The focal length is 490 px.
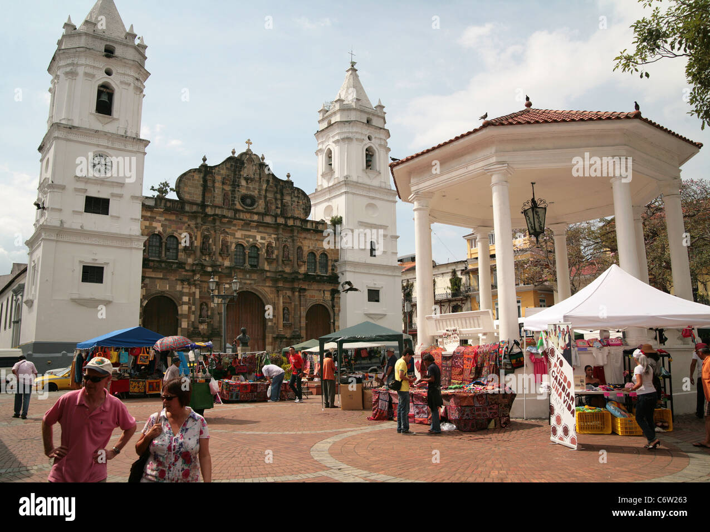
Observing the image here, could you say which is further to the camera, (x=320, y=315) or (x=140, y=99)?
(x=320, y=315)

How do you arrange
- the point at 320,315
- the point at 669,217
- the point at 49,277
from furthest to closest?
the point at 320,315, the point at 49,277, the point at 669,217

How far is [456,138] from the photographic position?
12.8m

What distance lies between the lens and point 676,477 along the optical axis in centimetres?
628

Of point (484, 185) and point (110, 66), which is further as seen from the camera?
point (110, 66)

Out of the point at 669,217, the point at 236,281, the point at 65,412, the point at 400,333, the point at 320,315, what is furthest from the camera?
the point at 320,315

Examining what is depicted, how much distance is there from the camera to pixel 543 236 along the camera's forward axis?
2897cm

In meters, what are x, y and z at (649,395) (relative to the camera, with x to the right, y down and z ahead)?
(4.87, 2.14, 8.16)

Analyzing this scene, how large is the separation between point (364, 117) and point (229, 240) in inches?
647

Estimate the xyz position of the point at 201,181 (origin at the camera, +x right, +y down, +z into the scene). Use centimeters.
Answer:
(-1176, -648, 3777)

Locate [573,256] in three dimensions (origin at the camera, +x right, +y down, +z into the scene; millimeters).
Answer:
(11806, -496, 26610)

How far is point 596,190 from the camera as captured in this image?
15.0 meters

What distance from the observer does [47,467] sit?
302 inches

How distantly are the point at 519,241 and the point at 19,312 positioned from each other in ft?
140

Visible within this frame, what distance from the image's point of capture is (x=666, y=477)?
631 cm

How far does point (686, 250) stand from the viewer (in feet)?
43.3

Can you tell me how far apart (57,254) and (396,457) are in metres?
29.1

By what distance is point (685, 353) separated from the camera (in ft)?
39.9

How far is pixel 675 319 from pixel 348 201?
111ft

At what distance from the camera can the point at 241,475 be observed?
6857 mm

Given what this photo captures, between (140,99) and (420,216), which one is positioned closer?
(420,216)

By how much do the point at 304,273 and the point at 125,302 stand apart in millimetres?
13845

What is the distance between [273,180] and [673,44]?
3423cm
